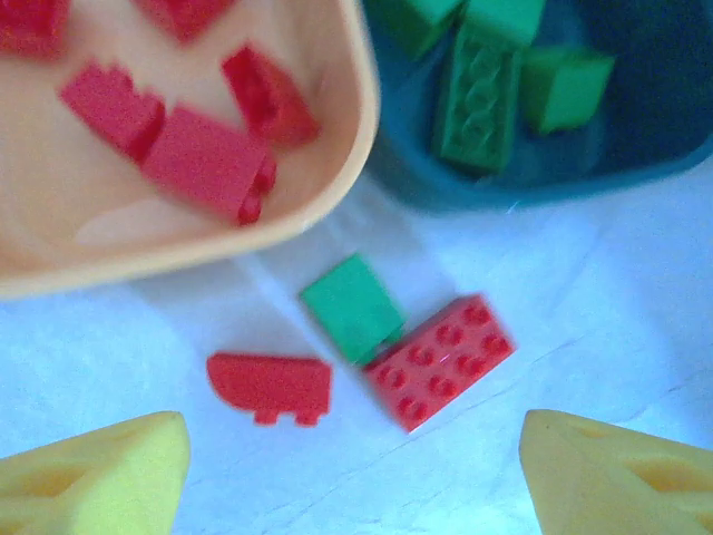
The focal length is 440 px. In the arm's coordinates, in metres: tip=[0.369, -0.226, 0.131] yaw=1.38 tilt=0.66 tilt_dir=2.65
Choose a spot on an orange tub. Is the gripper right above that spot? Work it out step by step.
Orange tub: at (365, 106)
Where the gripper would land: (306, 395)
Error right in the picture ≈ 0.012 m
Error up in the picture ≈ 0.095 m
Picture right, in the arm's axes = (cos(yaw), sin(yaw)) = (cos(1.38), sin(1.38)) = (0.190, 0.982)
Picture up, in the arm's axes = (-sin(yaw), cos(yaw)) = (-0.982, 0.190)
Move = error right * picture right + error up * picture up = 0.012 * (0.190, 0.982) + 0.095 * (-0.982, 0.190) = (-0.091, 0.030) m
Target = tip + move = (0.369, -0.226) + (-0.091, 0.030) = (0.278, -0.196) m
Distance to move = sqrt((-0.091)^2 + 0.030^2) = 0.096 m
Lined up (within 0.02 m)? 0.096 >= 0.02, so no
